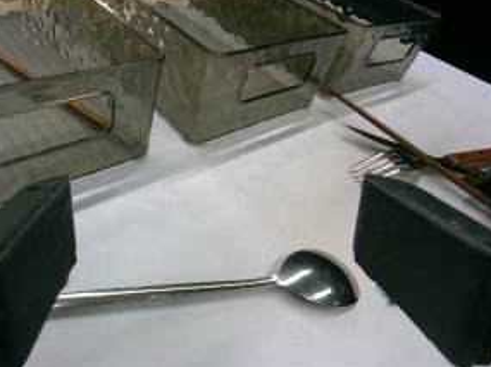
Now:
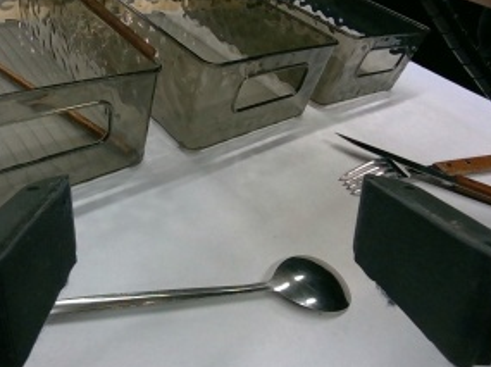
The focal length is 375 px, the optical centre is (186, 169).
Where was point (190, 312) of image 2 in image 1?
[195, 307]
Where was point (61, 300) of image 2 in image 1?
[63, 295]
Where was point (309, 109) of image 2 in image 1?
[317, 100]
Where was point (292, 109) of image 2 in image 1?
[299, 100]
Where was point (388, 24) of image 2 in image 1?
[399, 13]
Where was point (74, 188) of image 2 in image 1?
[77, 182]
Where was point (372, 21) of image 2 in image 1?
[382, 10]
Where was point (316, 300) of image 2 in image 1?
[323, 295]
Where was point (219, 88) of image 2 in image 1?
[225, 79]
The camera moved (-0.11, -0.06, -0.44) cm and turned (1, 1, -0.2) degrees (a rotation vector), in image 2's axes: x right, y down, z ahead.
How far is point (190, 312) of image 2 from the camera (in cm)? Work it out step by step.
Same point in image 1: (195, 307)
Lens distortion: small
Corrected for the turn = (195, 307) rotated by (-1, -1, 0.2) degrees = (188, 314)
Shift in x = 188 - 190 = -2 px, too small to triangulate
Depth ≈ 19.4 cm
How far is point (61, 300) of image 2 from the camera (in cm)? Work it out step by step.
Same point in image 1: (63, 295)
Lens distortion: small
Corrected for the turn = (63, 295) rotated by (-1, -1, 0.2) degrees = (54, 303)
Shift in x = 54 - 61 = -7 px, too small to triangulate
Depth ≈ 18.3 cm
